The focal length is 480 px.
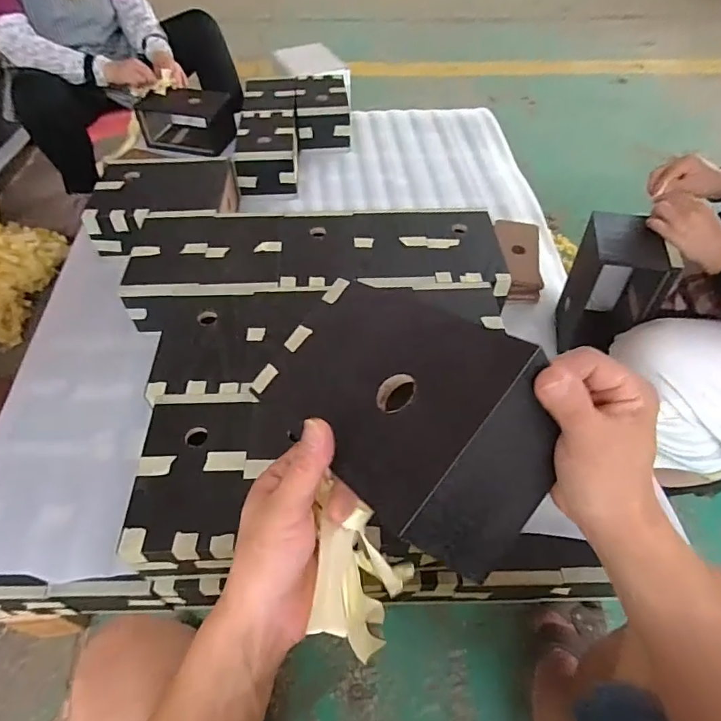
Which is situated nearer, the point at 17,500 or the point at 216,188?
the point at 17,500

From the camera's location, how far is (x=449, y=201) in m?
1.241

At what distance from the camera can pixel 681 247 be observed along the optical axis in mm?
734

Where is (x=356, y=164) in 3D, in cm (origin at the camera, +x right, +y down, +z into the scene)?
(-1.2, -53.7, 131.7)

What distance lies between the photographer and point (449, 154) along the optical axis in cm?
136.1

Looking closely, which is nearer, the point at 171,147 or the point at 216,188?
the point at 216,188

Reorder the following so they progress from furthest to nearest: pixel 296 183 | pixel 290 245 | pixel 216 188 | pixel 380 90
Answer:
pixel 380 90 > pixel 296 183 > pixel 216 188 > pixel 290 245

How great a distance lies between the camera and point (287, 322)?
2.488 ft

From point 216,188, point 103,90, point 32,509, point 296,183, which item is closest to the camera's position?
point 32,509

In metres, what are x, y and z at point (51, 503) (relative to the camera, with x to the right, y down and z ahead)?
(-0.439, 0.203, 0.668)

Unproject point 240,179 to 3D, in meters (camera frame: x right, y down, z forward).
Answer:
(-0.289, -0.434, 1.150)

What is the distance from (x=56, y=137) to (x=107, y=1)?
44.1 centimetres

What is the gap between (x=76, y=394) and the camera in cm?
79.6

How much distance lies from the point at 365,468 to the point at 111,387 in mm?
466

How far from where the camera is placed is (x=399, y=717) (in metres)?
0.716

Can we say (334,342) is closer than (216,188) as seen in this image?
Yes

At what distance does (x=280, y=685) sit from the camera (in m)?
0.762

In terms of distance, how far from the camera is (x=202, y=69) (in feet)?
5.231

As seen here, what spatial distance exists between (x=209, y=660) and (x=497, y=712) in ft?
2.382

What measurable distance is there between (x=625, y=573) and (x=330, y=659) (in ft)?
2.226

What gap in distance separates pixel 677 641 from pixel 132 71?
1.611 m

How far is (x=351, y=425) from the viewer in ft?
2.412

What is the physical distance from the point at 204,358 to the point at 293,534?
0.475 m
